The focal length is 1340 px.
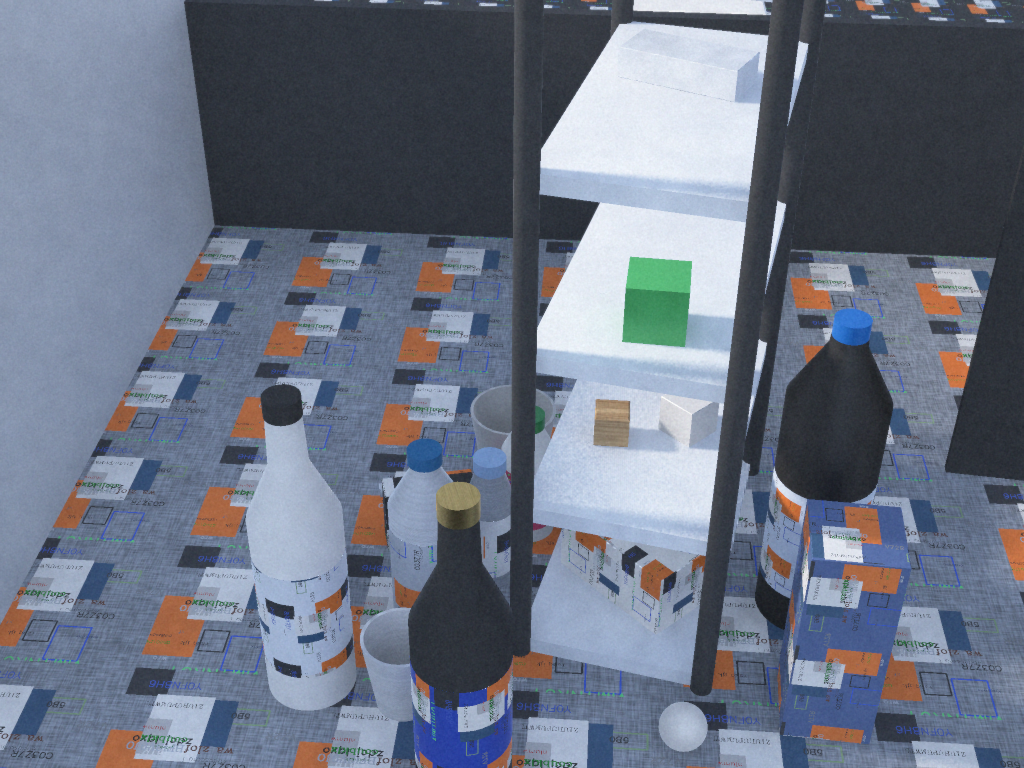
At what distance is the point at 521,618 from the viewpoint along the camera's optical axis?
3.806 feet

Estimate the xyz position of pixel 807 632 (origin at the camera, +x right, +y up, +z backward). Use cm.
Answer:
(23.1, -19.4, -104.6)

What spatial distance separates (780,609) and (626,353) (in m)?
0.335

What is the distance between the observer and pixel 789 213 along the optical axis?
1.221 metres

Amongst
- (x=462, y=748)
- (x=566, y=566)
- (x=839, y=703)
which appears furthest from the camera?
(x=566, y=566)

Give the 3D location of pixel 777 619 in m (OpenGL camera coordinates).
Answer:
(0.241, -0.214, -1.215)

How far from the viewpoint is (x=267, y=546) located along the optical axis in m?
1.033

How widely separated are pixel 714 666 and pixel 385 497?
0.343m

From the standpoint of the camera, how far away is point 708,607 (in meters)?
1.092

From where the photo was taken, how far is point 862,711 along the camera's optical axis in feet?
3.569

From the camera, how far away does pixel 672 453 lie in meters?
1.158

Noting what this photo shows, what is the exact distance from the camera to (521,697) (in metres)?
1.149

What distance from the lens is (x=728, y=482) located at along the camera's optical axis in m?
1.015

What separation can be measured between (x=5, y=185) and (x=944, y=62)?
1094 mm

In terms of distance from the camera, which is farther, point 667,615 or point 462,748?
point 667,615

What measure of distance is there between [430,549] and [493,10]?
0.782m

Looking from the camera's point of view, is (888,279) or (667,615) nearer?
(667,615)

